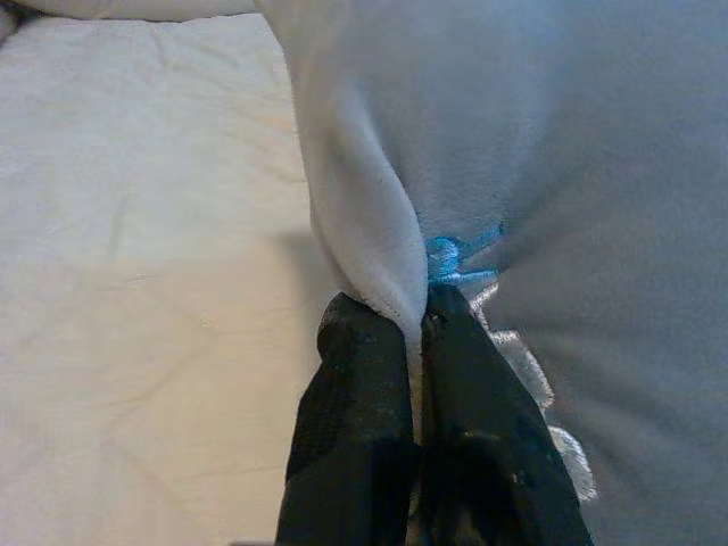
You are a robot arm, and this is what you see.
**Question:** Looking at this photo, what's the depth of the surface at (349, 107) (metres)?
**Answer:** 0.093 m

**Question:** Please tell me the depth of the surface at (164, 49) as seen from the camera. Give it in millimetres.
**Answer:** 766 mm

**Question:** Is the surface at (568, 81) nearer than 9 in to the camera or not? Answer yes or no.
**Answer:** yes

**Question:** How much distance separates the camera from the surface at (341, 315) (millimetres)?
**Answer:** 81 mm

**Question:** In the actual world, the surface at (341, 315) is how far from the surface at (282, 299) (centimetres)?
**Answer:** 29.2 cm

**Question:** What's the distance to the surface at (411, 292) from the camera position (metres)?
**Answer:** 0.082 m

